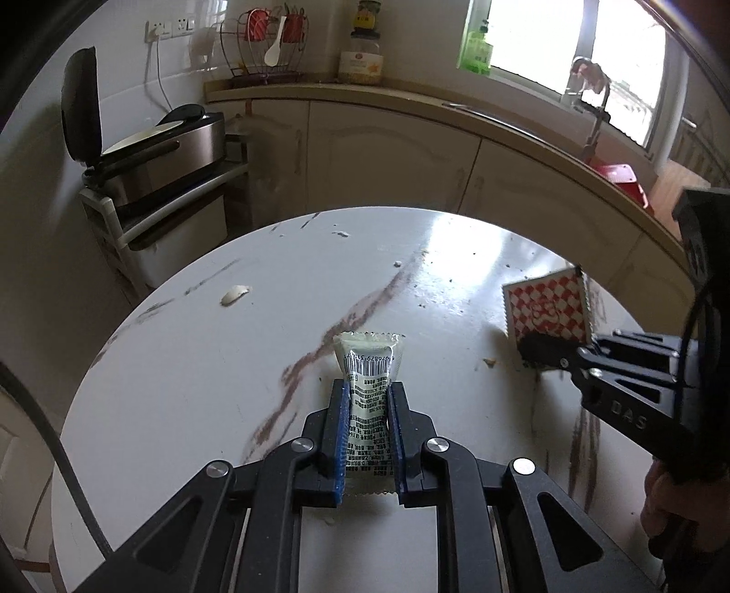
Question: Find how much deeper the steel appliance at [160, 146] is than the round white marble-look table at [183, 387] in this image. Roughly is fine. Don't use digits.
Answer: two hundred sixty-four millimetres

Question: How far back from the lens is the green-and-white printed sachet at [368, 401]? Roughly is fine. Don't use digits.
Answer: one hundred seventeen millimetres

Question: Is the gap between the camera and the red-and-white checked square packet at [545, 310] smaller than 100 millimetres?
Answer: no

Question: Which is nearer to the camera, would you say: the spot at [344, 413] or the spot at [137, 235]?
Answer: the spot at [344, 413]

